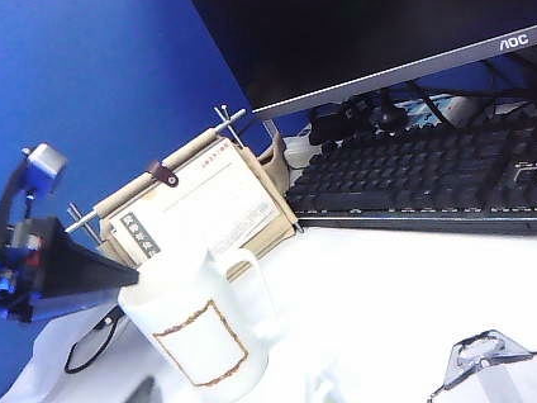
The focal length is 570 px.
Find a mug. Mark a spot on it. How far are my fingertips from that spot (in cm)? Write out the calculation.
Where the fingertips would meet: pixel (233, 382), depth ≈ 9.6 cm
Mug: pixel (194, 321), depth ≈ 45.5 cm
Ahead = object depth − fingertip depth = 45.5 − 9.6 = 35.9 cm
Right of the fingertips ≈ -6.4 cm
Down from the fingertips ≈ 9.2 cm
Straight-line distance = √(ahead² + right² + down²) = √(35.9² + (-6.4)² + 9.2²) = 37.6 cm
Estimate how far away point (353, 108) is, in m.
0.77
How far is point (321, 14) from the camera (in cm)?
57.3
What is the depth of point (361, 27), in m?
0.56
